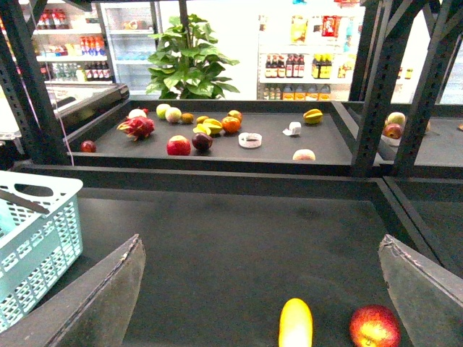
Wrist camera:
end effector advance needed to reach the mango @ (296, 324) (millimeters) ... 215
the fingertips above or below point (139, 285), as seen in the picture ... above
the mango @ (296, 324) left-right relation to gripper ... right
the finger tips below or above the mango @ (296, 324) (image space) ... above
